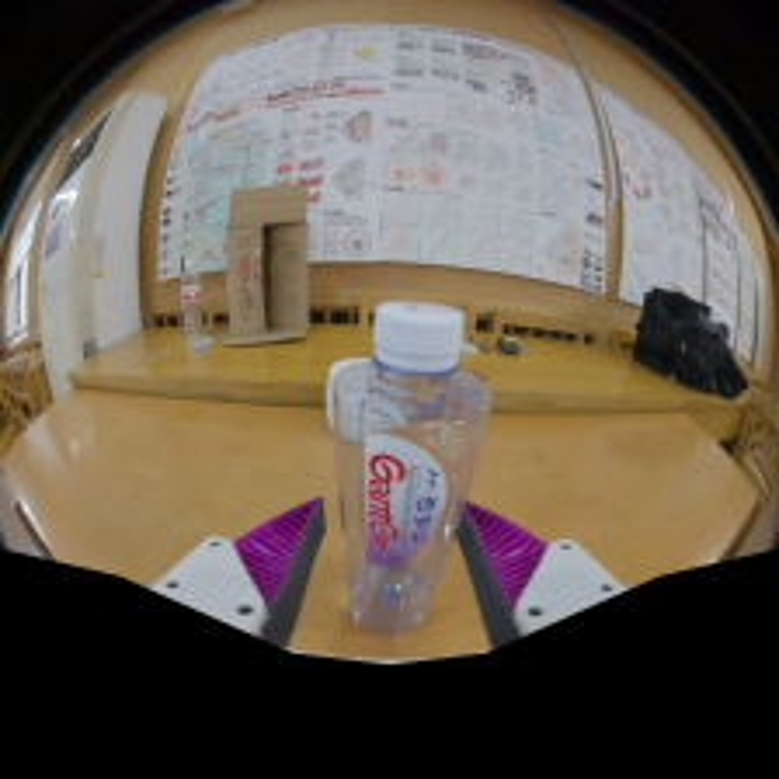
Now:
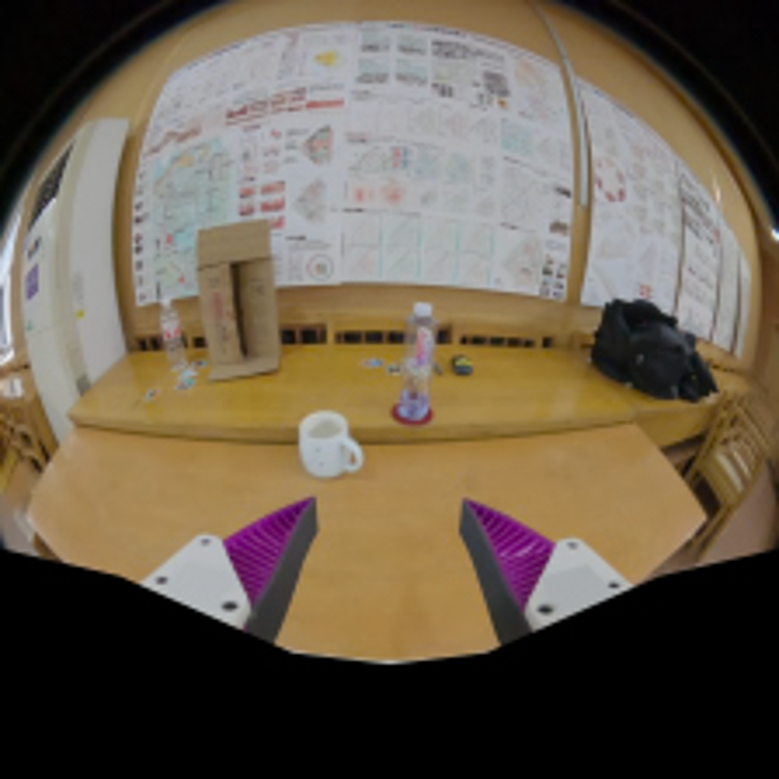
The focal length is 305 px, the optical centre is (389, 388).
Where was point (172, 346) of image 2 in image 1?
[189, 310]
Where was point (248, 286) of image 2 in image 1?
[279, 252]
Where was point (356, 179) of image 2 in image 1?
[396, 159]
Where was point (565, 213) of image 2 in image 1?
[599, 206]
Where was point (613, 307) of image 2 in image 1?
[654, 296]
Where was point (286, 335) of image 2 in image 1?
[315, 315]
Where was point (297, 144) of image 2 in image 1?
[337, 125]
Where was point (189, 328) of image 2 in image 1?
[211, 305]
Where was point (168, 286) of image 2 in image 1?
[193, 260]
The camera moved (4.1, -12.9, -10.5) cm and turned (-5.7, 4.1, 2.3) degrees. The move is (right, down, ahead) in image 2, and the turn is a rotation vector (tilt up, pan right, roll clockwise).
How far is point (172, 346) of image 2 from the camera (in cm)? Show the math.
In image 1: (189, 310)
Lens distortion: too large to triangulate
Estimated depth ≈ 73.0 cm
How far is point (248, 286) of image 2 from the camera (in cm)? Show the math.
In image 1: (279, 252)
Lens distortion: too large to triangulate
Estimated depth ≈ 75.4 cm
